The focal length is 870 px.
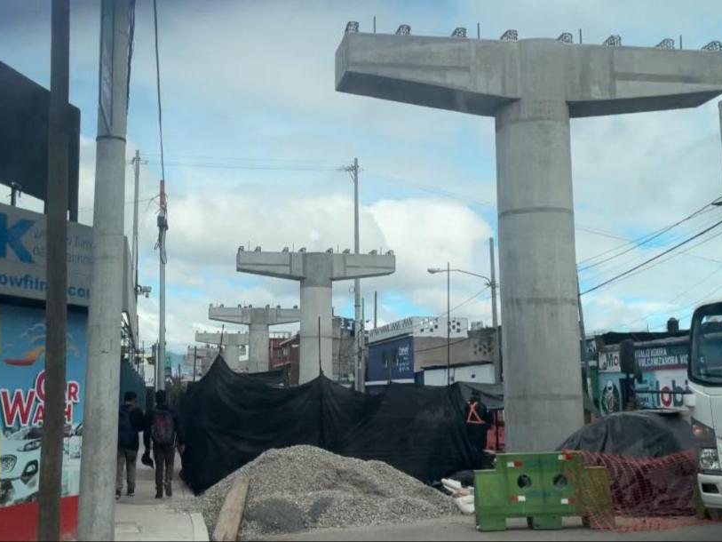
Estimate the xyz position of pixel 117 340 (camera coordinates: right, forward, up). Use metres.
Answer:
(-2.65, 9.46, -0.76)

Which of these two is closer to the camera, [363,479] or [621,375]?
[363,479]

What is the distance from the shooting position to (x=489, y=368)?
45.0 metres

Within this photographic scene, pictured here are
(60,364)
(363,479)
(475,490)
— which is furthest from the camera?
(363,479)

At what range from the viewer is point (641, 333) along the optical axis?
3373 centimetres

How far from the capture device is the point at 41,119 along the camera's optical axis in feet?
41.0

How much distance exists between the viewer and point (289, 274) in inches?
1916

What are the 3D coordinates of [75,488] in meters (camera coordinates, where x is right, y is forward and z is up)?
(-3.83, 11.65, -2.92)

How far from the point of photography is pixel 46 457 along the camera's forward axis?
28.1 ft

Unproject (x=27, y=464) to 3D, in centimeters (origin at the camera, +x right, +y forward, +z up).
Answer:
(-422, 1098, -245)

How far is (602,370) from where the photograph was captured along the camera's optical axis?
34.0 metres

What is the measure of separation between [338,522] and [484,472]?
242cm

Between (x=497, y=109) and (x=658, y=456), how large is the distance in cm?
830

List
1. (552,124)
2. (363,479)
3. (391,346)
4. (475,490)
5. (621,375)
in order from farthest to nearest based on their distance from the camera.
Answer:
1. (391,346)
2. (621,375)
3. (552,124)
4. (363,479)
5. (475,490)

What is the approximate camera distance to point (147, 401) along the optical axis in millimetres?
20430

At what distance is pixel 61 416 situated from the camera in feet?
28.6

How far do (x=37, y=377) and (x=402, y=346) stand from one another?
64.3 meters

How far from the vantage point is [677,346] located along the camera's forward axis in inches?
1128

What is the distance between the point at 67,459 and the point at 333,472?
15.4ft

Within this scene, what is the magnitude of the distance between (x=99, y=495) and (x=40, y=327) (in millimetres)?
3131

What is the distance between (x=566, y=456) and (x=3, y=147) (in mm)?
8894

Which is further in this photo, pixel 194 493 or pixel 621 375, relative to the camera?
pixel 621 375

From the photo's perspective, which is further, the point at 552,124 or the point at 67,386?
the point at 552,124
